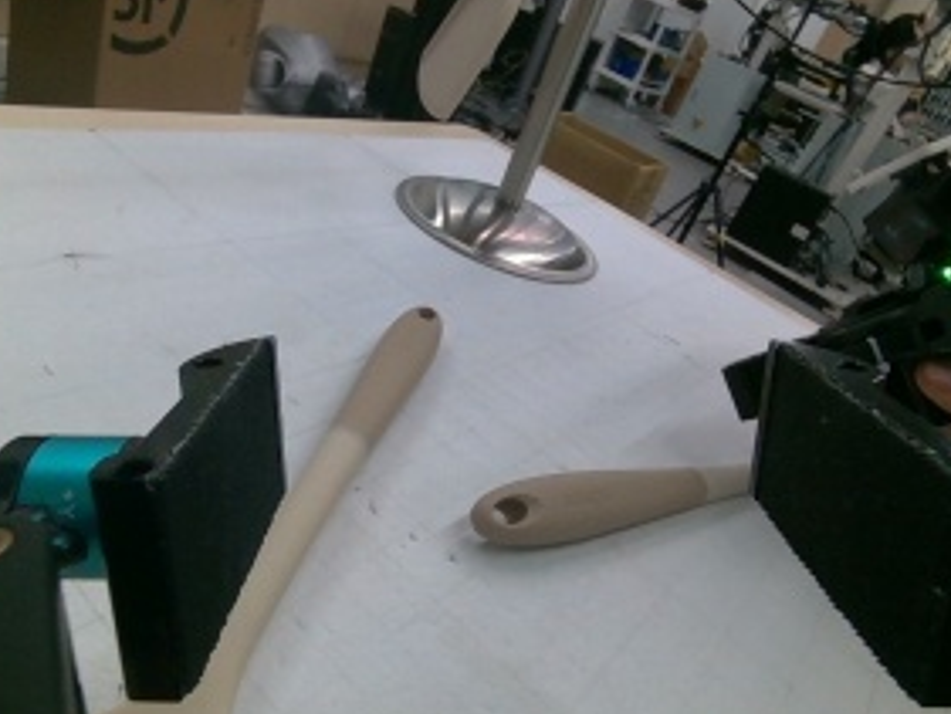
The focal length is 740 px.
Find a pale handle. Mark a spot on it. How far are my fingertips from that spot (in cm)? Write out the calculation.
Where the fingertips would meet: at (513, 403), depth: about 11.4 cm
Pale handle: at (543, 512), depth: about 24.7 cm
Forward = object depth - fingertip depth = 24.7 - 11.4 = 13.3 cm
Right of the fingertips: about 2.2 cm
Down from the fingertips: about 4.6 cm
Distance = sqrt(forward^2 + right^2 + down^2) = sqrt(13.3^2 + 2.2^2 + 4.6^2) = 14.2 cm
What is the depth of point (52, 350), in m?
0.251
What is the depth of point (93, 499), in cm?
6.9
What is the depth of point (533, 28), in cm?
352.5
